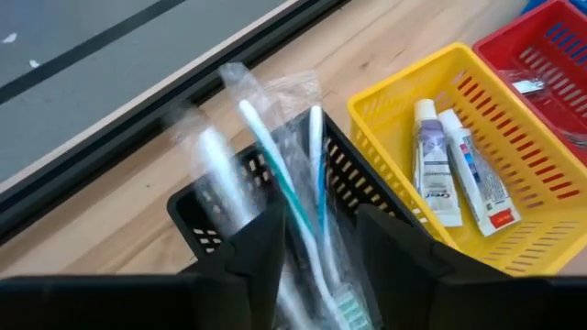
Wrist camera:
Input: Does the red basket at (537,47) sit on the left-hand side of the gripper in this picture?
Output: No
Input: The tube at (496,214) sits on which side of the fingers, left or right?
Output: Right
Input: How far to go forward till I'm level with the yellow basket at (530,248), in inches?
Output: Approx. 2.7 in
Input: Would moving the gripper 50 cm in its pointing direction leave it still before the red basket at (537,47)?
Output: No
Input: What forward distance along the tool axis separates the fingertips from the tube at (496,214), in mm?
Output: Approx. 104 mm
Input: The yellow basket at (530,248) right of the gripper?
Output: Yes
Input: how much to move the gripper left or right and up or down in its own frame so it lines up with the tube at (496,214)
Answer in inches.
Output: 5.7 in right, 2.2 in down
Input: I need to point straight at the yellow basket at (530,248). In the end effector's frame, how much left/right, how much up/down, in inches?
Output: 5.7 in right, 2.4 in down
